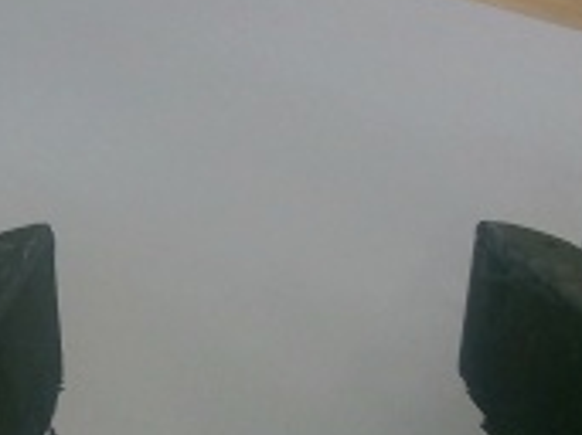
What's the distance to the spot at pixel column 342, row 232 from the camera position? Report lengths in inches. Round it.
11 in.

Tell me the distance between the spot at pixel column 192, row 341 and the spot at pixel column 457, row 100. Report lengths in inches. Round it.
7 in.

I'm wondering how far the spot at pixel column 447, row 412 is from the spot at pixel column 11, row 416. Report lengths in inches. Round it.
6 in.

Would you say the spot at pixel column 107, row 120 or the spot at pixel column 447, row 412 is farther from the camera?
The spot at pixel column 107, row 120.

